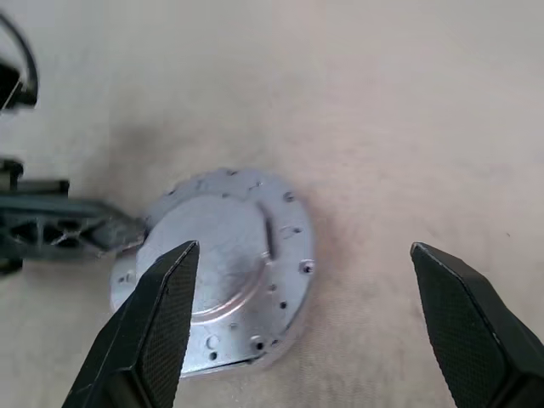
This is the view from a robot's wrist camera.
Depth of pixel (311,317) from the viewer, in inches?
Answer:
It's 6.2 inches away.
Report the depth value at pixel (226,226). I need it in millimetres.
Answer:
149 millimetres.
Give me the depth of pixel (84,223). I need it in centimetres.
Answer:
I'd estimate 14.0 centimetres.
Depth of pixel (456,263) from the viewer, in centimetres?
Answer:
Around 8.5 centimetres.
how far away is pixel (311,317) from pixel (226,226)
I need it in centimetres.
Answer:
Around 5.8 centimetres, point to point.
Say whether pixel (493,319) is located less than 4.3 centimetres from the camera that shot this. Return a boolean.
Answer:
False
